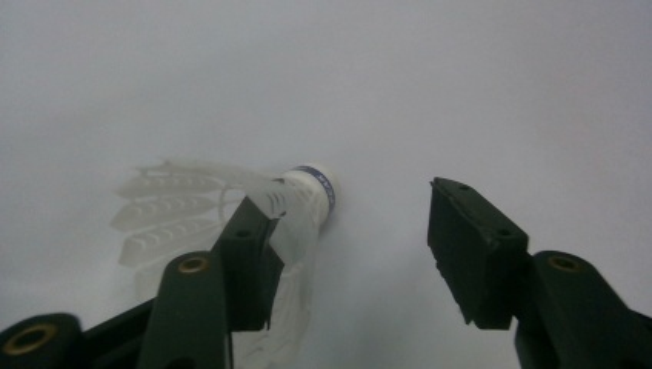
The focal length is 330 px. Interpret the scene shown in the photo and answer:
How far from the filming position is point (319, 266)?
0.468 ft

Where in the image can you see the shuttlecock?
[300,203]

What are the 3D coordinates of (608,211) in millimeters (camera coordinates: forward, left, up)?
(191, -163, -15)

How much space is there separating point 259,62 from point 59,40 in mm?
96

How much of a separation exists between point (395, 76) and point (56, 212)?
181 millimetres

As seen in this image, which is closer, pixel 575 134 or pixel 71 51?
pixel 71 51

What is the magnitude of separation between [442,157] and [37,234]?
0.18 metres

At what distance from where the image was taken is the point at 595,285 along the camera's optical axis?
63 mm

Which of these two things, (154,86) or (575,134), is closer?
(154,86)

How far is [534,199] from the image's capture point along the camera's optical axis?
0.600 feet

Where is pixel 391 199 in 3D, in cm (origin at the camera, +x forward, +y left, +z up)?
(16.4, -3.2, -0.7)

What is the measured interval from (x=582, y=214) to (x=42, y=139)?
0.27 meters

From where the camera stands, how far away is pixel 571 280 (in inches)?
2.54

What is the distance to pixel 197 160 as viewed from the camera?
148mm

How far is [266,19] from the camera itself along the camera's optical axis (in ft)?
0.65

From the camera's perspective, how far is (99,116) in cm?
15.0

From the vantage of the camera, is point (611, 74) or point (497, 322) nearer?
point (497, 322)

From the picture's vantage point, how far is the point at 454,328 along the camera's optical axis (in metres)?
0.14
